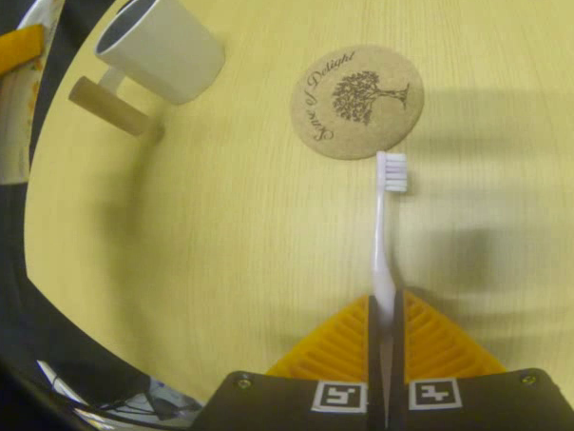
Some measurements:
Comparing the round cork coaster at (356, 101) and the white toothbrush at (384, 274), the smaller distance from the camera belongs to the white toothbrush.
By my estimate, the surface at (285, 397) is 7.7 centimetres from the camera.
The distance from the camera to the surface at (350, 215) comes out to 18.5 centimetres.
